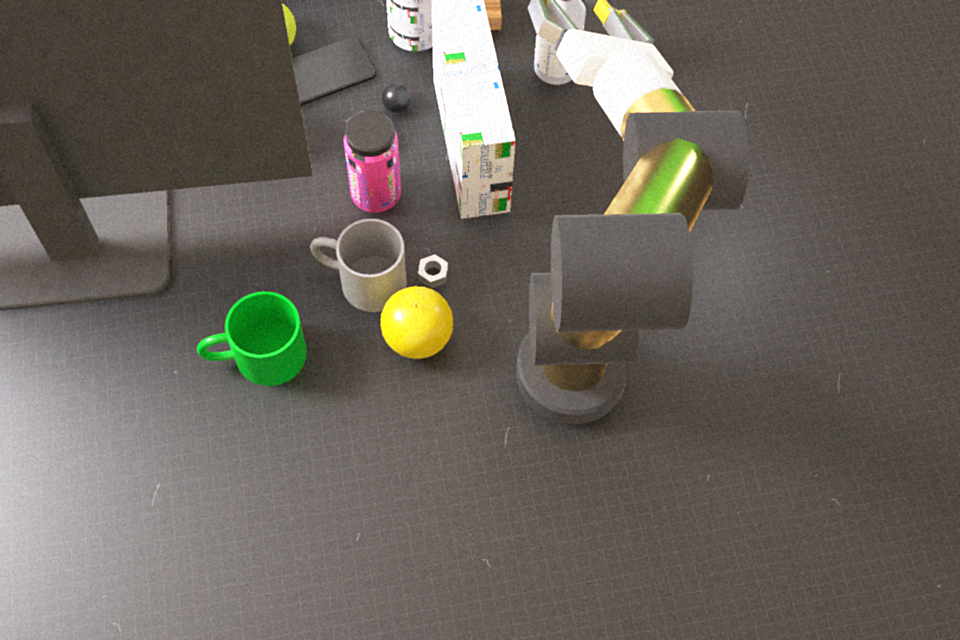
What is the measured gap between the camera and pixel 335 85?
1.613 meters

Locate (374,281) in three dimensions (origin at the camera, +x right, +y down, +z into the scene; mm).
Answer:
(-118, -43, 1409)

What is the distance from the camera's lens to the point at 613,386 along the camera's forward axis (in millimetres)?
1398

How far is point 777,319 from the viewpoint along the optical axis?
4.854 ft

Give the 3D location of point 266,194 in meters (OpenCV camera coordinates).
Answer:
(-0.262, -0.154, 1.545)

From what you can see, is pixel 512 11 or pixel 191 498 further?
pixel 512 11

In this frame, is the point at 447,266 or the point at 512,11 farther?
the point at 512,11

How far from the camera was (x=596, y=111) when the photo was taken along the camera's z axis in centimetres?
161.2

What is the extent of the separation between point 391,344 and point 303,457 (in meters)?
0.158

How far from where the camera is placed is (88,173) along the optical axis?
1384 mm

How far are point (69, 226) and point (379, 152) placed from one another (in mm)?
361

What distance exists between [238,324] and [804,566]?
676 mm

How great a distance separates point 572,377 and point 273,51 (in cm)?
46.3

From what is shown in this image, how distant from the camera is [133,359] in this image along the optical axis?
1.441 meters

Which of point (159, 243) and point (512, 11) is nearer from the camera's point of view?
point (159, 243)

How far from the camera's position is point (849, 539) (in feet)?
4.458

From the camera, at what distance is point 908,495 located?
4.537 ft
